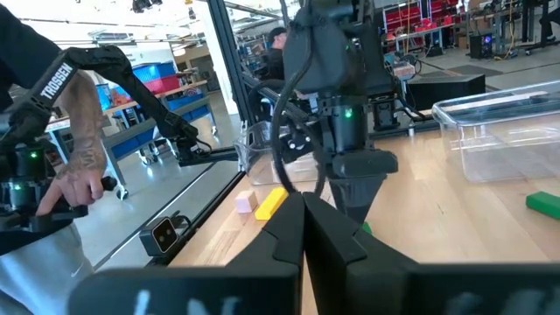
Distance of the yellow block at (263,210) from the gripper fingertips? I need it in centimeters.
37.8
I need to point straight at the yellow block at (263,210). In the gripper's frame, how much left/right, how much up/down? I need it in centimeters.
3.5 left, 20.1 down
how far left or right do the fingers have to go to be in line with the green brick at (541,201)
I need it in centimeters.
30.0 right
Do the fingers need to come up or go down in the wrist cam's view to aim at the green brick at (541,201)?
down
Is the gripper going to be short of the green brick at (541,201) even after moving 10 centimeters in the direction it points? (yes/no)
Yes.
